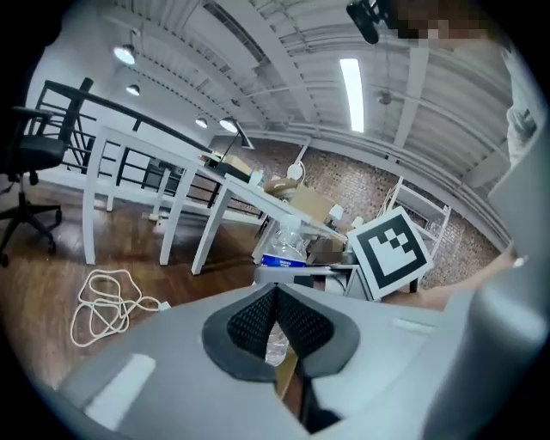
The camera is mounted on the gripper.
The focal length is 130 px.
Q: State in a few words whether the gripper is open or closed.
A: Nearly closed, tips together
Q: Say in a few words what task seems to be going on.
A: Handling a plastic bottle
Q: is the camera less than 1.1 m away from the point at (329, 119)
True or false?
A: False
Q: i need the depth for the point at (219, 271)
Give it in meters.
A: 1.03
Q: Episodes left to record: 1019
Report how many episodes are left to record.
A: There are 1019 episodes left to record.
Q: The point at (321, 119) closer than the point at (232, 112)? True or false?
A: True
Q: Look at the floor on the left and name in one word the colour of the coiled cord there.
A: White
Q: which one closer to camera, the bottle at (283, 244) or the point at (365, 200)?
A: bottle at (283, 244)
